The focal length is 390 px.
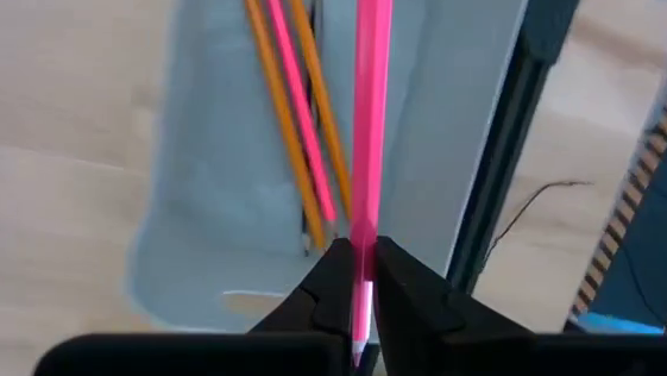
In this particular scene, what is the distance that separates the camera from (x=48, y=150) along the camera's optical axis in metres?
0.202

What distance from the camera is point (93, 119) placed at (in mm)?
204

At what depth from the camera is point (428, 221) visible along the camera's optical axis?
0.641ft

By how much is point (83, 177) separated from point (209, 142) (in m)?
0.072

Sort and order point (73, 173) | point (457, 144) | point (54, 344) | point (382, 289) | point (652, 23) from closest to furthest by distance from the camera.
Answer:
1. point (382, 289)
2. point (457, 144)
3. point (73, 173)
4. point (54, 344)
5. point (652, 23)

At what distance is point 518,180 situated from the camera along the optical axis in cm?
27.7

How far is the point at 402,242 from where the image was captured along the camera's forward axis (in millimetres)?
210

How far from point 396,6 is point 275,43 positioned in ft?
0.242

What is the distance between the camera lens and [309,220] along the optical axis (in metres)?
0.234

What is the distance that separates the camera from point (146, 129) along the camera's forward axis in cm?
21.2

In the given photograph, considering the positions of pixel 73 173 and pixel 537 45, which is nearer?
pixel 73 173

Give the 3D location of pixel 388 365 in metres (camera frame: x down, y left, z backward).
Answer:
(0.040, -0.012, -0.086)

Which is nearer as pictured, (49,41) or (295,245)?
(49,41)

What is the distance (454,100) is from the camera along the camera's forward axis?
0.627ft

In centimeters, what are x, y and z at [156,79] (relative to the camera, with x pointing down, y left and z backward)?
(-6.0, 9.7, -20.6)

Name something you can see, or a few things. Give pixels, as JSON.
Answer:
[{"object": "pink pencil", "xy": [369, 114]}]

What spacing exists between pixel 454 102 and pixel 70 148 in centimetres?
20.5

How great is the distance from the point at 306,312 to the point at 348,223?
0.575ft
